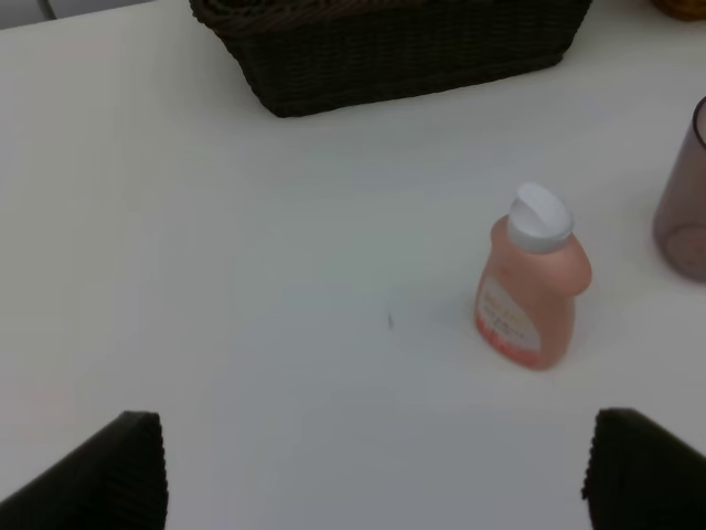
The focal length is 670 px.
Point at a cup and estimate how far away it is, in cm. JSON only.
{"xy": [684, 198], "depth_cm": 35.8}
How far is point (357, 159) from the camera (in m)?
0.469
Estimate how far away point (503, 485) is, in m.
0.336
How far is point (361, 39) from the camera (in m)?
0.442
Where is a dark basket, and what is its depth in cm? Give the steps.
Position in the image: (386, 50)
Endpoints: (235, 59), (562, 59)
Span in pixels = 562 - 235 = 327 px
Physical span ≈ 24.4 cm
Distance = focal length * physical span / span in pixels = 670 * 24.4 / 327 = 50.0 cm
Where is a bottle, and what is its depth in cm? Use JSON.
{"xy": [530, 294], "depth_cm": 31.9}
